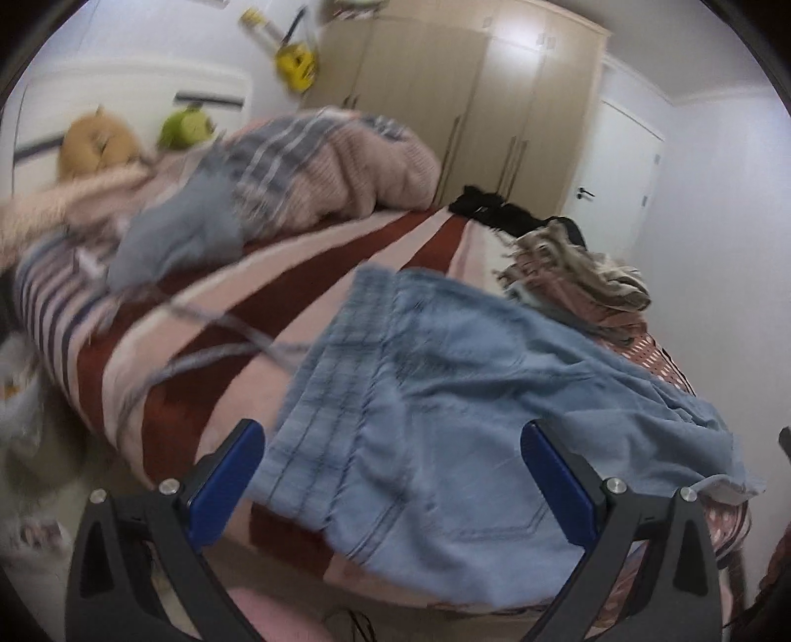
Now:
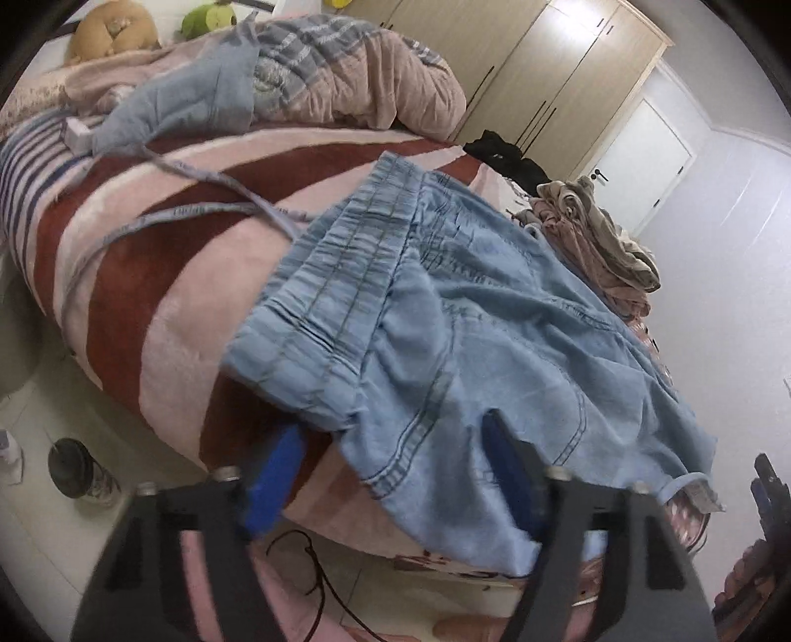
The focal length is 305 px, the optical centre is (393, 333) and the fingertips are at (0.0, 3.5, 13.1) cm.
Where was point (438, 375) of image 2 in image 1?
[403, 471]
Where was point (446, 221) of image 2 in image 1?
[422, 319]
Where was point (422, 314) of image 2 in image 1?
[390, 425]
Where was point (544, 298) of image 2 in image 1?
[514, 371]
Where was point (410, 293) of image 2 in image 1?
[381, 409]
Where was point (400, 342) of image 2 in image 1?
[375, 448]
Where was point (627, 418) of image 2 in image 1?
[611, 457]
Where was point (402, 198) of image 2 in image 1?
[375, 317]
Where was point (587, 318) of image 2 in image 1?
[561, 376]
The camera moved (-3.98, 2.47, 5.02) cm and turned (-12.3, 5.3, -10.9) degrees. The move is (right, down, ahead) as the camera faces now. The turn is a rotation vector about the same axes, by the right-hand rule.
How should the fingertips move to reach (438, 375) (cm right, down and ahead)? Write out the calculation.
Match in image 1: (403, 471)
Lens distortion: small
With the camera's turn undone = (403, 471) rotated by (12.3, -5.3, 10.9) degrees = (356, 396)
Disparity in x = 356 − 438 = -82 px
Pixels from centre = 356 − 393 = -37 px
Depth = (focal length × move right − pixels from centre × move ahead) / disparity = (305 × (-3.98) − (-37) × 5.02) / (-82) = (-1213.9 − (-185.74)) / (-82) = -1028.16 / (-82) = 12.5 cm
Right of the camera = (x − centre x) × depth / focal length = (438 − 393) × 12.5 / 305 = 1.8 cm
Down from the camera = (y − centre y) × depth / focal length = (375 − 333) × 12.5 / 305 = 1.7 cm
From the fingertips = (right, down, depth) − fingertips = (1.8, 1.7, 12.5) − (0.0, 3.5, 13.1) = (1.8, -1.8, -0.6) cm
Would the fingertips close on that exact spot? no
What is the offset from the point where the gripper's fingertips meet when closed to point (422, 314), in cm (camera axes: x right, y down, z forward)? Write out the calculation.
Match in image 1: (390, 425)
Lens distortion: small
With the camera's turn undone = (390, 425) rotated by (12.3, -5.3, 10.9) degrees = (352, 353)
Disparity in x = 352 − 422 = -70 px
Pixels from centre = 352 − 393 = -41 px
Depth = (focal length × move right − pixels from centre × move ahead) / disparity = (305 × (-3.98) − (-41) × 5.02) / (-70) = (-1213.9 − (-205.82)) / (-70) = -1008.08 / (-70) = 14.4 cm
Right of the camera = (x − centre x) × depth / focal length = (422 − 393) × 14.4 / 305 = 1.4 cm
Down from the camera = (y − centre y) × depth / focal length = (314 − 333) × 14.4 / 305 = -0.9 cm
From the fingertips = (right, down, depth) − fingertips = (1.4, -0.9, 14.4) − (0.0, 3.5, 13.1) = (1.4, -4.4, 1.3) cm
Would the fingertips close on that exact spot? no
